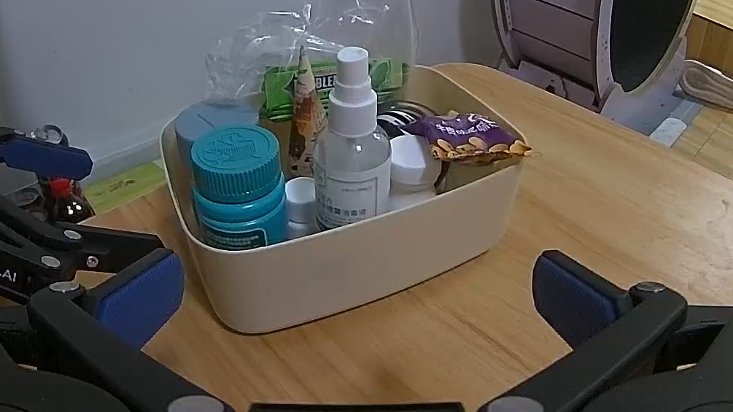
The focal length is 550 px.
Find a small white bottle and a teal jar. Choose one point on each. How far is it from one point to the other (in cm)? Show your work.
Small white bottle: at (351, 151), depth ≈ 25.9 cm
Teal jar: at (238, 184), depth ≈ 25.4 cm
Offset in the image plane ≈ 5.6 cm
Depth offset = 25.9 - 25.4 = 0.5 cm
Total distance = √(offset in the image plane² + depth offset²) = √(5.6² + 0.5²) = 5.6 cm
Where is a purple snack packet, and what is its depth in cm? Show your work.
Location: (470, 138)
Opposite edges: (412, 133), (519, 141)
Size in the image = √((519 - 412)² + (141 - 133)²) = 107 px
Actual size ≈ 6.1 cm
Distance = focal length · actual size / size in the image = 550 · 6.1 / 107 = 31.4 cm
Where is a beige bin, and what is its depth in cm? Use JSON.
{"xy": [291, 283], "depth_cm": 25.7}
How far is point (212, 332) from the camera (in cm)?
27.7
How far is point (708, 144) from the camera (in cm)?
132.2
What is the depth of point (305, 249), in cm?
24.7
